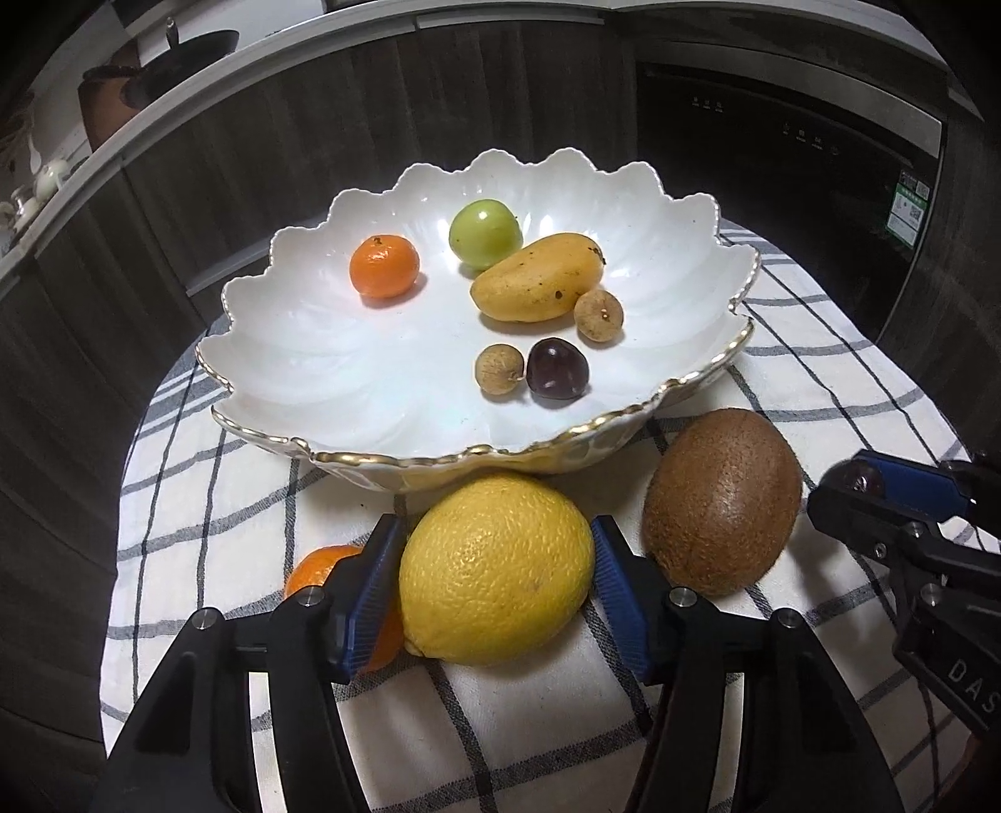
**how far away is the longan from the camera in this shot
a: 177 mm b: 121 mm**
a: 177 mm

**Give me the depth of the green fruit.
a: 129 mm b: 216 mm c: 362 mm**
b: 216 mm

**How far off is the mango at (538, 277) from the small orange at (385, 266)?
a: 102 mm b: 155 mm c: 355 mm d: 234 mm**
a: 102 mm

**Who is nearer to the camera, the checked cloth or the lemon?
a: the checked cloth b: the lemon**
b: the lemon

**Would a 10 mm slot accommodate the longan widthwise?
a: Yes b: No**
b: No

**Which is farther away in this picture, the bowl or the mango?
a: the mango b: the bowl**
b: the bowl

